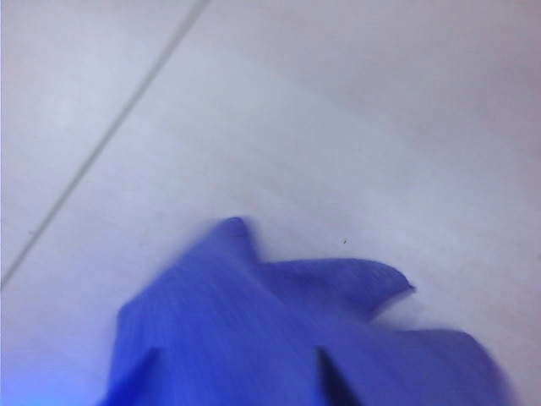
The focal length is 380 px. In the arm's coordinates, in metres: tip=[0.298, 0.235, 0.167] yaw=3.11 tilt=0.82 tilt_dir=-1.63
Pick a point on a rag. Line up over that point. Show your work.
Rag: at (279, 339)
Going straight down, the gripper lands at: (255, 327)
Error right in the image ≈ 0.013 m
Error up in the image ≈ -0.006 m
Image right, in the arm's axes = (cos(yaw), sin(yaw)) = (cos(3.11), sin(3.11)) = (-1.000, 0.032)
Image up, in the arm's axes = (-sin(yaw), cos(yaw)) = (-0.032, -1.000)
Move = error right × image right + error up × image up = 0.013 × (-1.000, 0.032) + (-0.006) × (-0.032, -1.000) = (-0.013, 0.006) m
Goal = tip + move = (0.298, 0.235) + (-0.013, 0.006) = (0.285, 0.241) m
Distance to move = √((-0.013)² + 0.006²) = 0.014 m
Lined up already (within 0.02 m)? 0.014 < 0.02, so yes
